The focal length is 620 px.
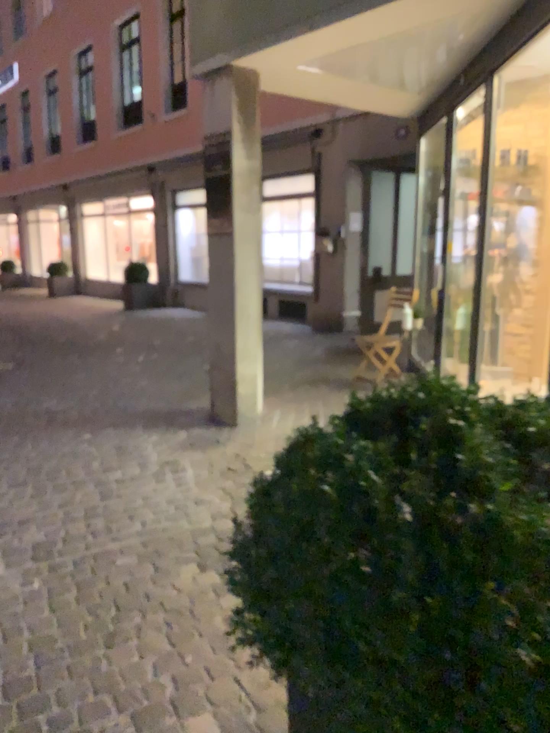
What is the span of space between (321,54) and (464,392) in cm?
311

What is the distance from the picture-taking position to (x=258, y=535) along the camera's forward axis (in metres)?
1.22

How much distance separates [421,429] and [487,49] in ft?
10.5

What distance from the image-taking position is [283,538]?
3.69 ft

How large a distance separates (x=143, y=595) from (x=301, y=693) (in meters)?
1.40

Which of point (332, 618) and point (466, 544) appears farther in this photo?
point (332, 618)

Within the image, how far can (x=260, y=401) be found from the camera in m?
4.69

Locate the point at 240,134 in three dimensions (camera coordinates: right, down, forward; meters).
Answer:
(-0.22, -1.48, 4.07)

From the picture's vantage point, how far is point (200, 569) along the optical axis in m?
2.45

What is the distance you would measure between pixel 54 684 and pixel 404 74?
4013mm

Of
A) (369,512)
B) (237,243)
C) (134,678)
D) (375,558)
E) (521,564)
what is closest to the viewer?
(521,564)

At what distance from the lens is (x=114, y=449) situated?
3.92 m

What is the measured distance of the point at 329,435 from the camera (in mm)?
1211

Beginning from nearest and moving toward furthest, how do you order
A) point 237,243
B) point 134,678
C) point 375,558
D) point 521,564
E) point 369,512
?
point 521,564, point 375,558, point 369,512, point 134,678, point 237,243

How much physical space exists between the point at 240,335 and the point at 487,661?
3.54 meters

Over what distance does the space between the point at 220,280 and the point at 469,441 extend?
3.41 m

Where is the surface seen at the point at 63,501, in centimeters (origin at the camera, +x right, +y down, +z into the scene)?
(-108, 73, 317)

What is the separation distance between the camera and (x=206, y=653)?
76.8 inches

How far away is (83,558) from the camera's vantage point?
2592mm

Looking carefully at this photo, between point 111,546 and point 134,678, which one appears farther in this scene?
point 111,546

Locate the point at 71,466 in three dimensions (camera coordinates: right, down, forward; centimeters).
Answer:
(-119, 64, 365)

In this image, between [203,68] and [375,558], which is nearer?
[375,558]

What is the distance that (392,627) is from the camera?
35.0 inches
